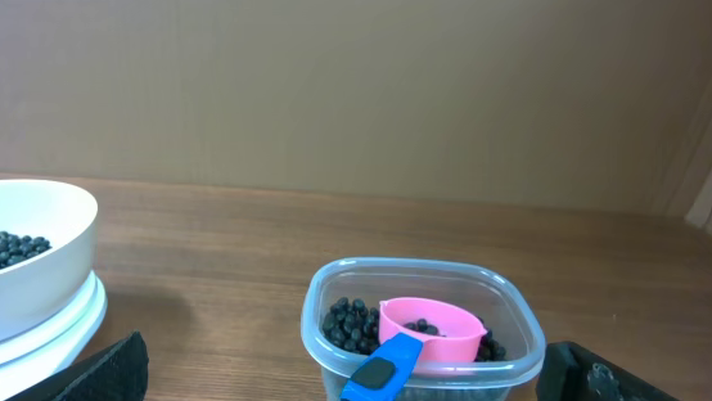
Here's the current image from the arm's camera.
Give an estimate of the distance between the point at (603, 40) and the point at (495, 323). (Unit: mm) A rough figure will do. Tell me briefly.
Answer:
About 433 mm.
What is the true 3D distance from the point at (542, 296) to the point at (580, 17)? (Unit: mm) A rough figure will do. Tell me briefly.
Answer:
roughly 361 mm
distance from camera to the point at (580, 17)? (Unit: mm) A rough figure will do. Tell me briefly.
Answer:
Looks like 537 mm.
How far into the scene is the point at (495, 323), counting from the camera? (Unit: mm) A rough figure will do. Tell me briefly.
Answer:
I'd say 330 mm.
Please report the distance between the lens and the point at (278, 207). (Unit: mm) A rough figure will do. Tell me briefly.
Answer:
I'd estimate 579 mm.
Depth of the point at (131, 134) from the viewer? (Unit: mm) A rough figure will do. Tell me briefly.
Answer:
Maybe 600 mm.
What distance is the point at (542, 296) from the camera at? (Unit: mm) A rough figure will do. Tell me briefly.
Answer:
Looks like 440 mm.
